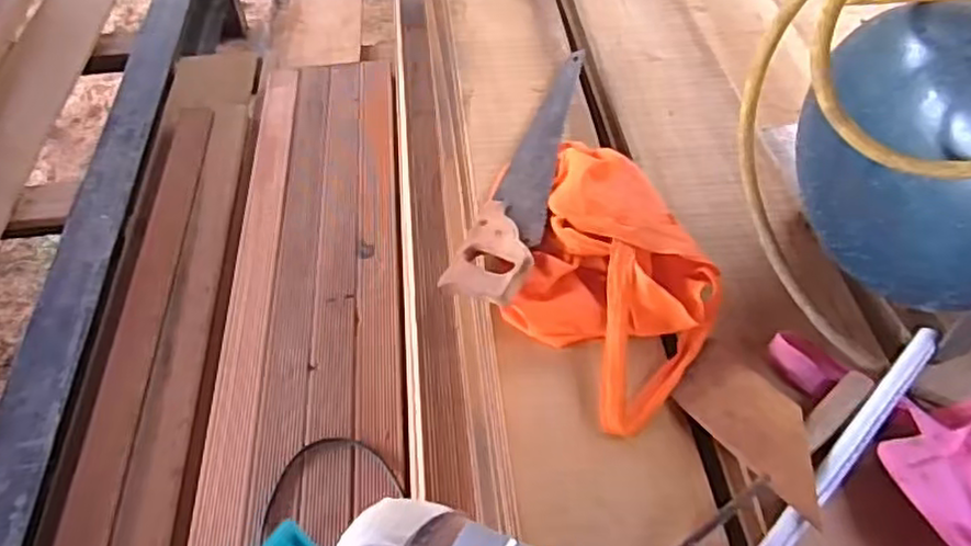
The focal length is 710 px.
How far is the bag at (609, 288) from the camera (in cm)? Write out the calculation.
Endpoints: (559, 155), (712, 330)
Actual size ≈ 26.5 cm
Size in pixels = sqrt((712 - 559)^2 + (330 - 155)^2) = 232 px
Depth = focal length * actual size / size in pixels = 710 * 26.5 / 232 = 81.1 cm
